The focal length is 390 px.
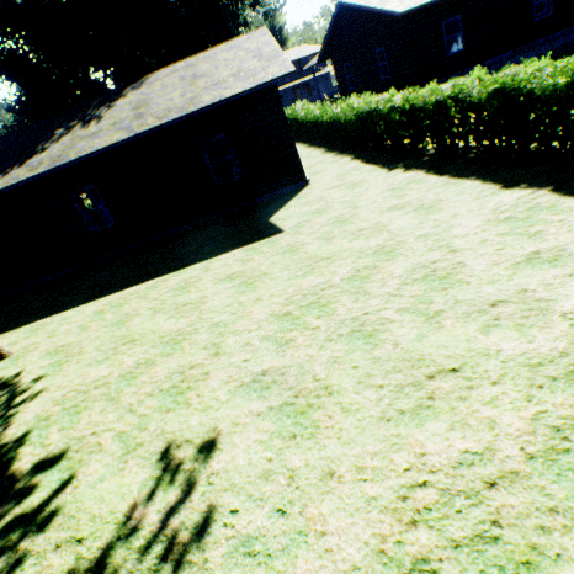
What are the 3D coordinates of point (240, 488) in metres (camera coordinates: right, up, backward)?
(-0.43, -1.86, -3.69)

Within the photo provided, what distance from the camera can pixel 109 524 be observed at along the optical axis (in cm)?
384

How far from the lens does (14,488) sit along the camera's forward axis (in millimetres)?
4793

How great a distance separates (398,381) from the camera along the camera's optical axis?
420 cm

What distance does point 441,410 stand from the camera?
3.70 m

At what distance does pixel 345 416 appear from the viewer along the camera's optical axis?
4.02 metres

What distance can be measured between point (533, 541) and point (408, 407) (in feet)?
4.63

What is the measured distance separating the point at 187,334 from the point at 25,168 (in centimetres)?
1054

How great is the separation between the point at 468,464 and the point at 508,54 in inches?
953

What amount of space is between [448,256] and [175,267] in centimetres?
722

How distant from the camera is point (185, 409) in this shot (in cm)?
501

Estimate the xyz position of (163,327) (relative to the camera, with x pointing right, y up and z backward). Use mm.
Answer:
(-2383, -755, -7517)

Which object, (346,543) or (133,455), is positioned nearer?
(346,543)

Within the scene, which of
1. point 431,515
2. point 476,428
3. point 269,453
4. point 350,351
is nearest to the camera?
point 431,515

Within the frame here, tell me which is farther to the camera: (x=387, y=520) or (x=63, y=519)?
(x=63, y=519)

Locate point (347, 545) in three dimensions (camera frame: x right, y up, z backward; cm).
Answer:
(44, -188, -294)

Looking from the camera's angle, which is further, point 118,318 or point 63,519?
point 118,318

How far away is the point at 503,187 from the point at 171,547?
315 inches

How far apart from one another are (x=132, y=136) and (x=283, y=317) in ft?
29.4

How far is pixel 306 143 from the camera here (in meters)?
25.5

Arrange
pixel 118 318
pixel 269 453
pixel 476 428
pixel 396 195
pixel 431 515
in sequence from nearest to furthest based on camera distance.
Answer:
pixel 431 515, pixel 476 428, pixel 269 453, pixel 118 318, pixel 396 195

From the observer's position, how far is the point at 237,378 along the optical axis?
17.1ft

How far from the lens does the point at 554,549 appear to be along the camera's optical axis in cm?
252
